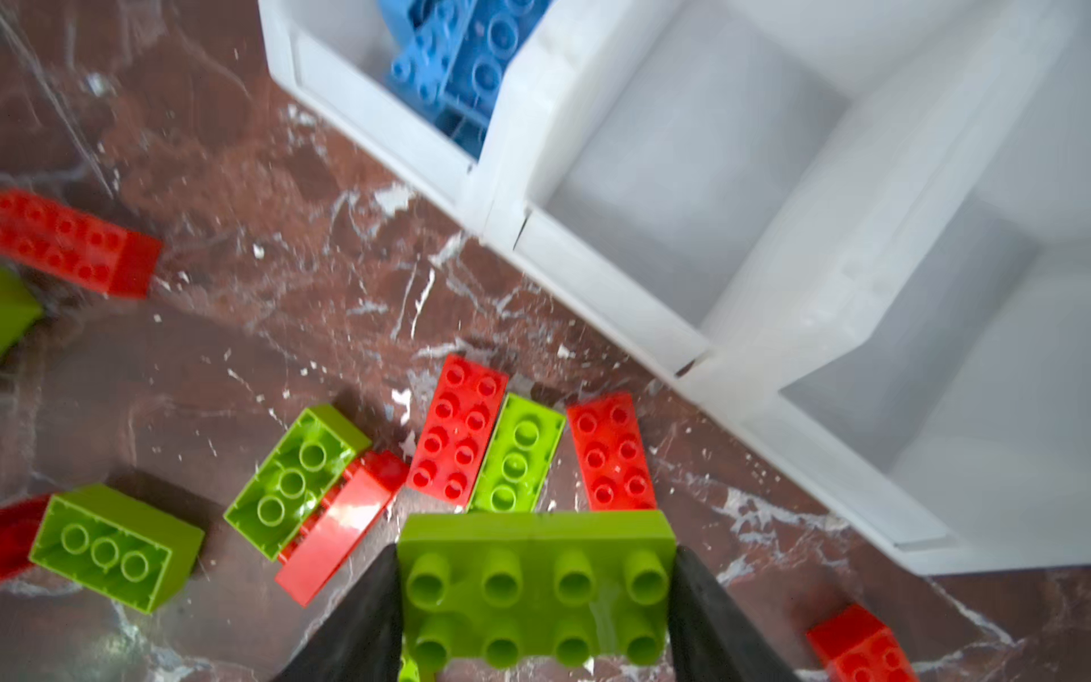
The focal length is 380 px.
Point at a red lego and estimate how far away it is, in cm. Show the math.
Position in the image: (467, 401)
Endpoints: (426, 420), (488, 441)
Apparent size = √((488 - 426)² + (441 - 420)²) = 65 px
Real size ≈ 3.1 cm
Distance from the camera = focal length · real size / apparent size = 380 · 3.1 / 65 = 18.1 cm
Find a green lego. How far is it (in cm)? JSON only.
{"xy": [324, 441], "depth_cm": 18.5}
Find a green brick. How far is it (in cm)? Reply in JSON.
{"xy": [108, 541], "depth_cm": 18.6}
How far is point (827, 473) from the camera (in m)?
0.162
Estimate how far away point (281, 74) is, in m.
0.171
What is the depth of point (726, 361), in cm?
14.9
